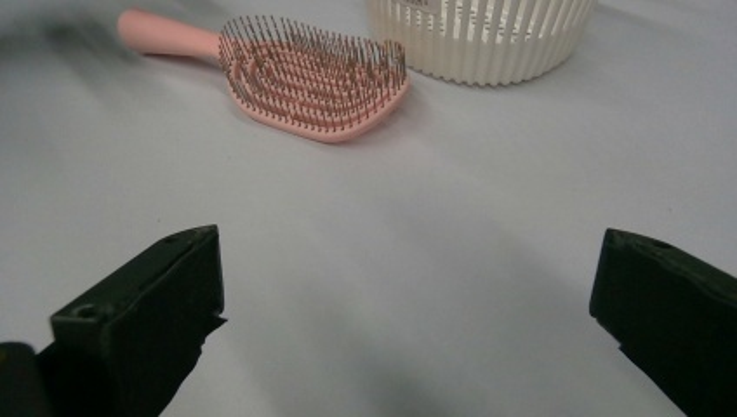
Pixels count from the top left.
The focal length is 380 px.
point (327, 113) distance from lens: 21.1cm
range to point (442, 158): 19.9cm
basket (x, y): (482, 40)
